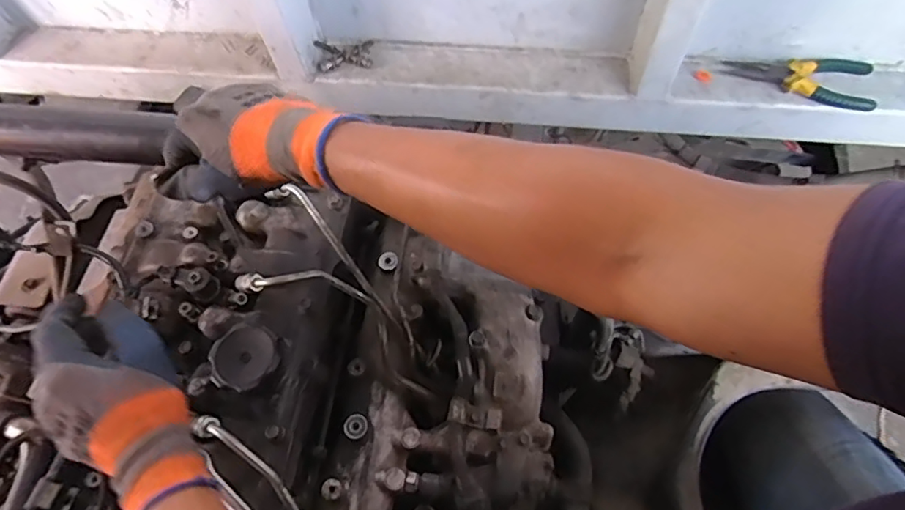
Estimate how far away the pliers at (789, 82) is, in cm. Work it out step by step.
Opposite edges: (716, 65), (876, 105)
Real span across the view ≈ 21.7 cm
Apparent span = sqrt((876 - 716)^2 + (105 - 65)^2) = 165 px
Focal length ≈ 550 px
Distance from the camera = focal length * real span / apparent span = 550 * 21.7 / 165 = 72.3 cm
